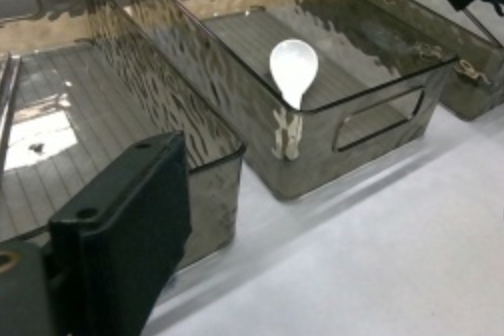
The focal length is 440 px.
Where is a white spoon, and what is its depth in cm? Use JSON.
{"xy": [293, 61], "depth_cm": 38.4}
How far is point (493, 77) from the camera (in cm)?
35.9
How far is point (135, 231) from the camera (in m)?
0.071
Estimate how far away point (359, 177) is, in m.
0.315
